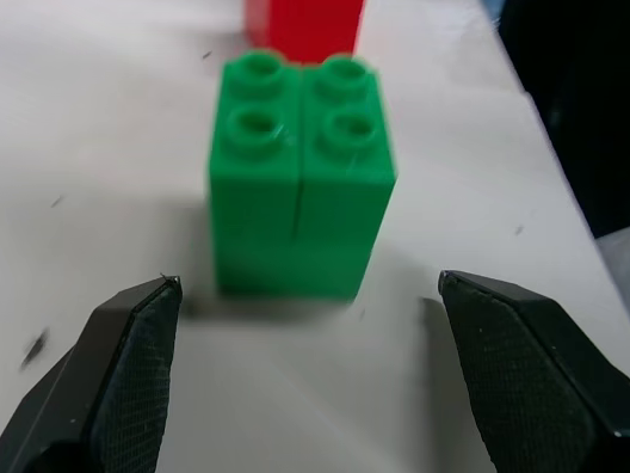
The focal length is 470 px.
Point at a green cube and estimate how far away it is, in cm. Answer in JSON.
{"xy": [294, 176], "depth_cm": 7.7}
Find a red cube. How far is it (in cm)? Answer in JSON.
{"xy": [304, 14], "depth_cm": 13.3}
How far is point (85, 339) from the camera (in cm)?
7.3
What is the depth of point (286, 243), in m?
0.088
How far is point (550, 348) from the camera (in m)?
0.066
